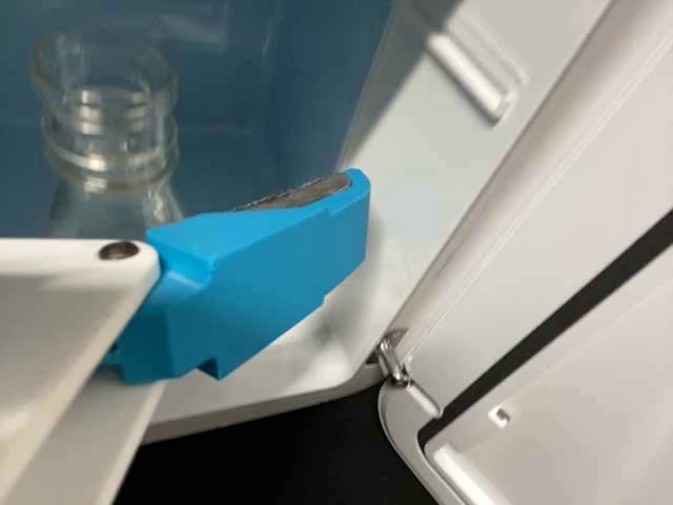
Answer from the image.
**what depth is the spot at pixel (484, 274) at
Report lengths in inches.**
approx. 6.2 in

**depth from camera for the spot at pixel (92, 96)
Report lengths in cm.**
approx. 11.7 cm

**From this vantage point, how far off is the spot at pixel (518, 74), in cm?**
approx. 12.0 cm

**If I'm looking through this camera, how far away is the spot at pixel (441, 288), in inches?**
approx. 6.9 in

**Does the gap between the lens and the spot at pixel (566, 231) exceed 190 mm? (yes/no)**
no

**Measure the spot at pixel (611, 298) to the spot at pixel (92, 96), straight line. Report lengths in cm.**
approx. 14.7 cm

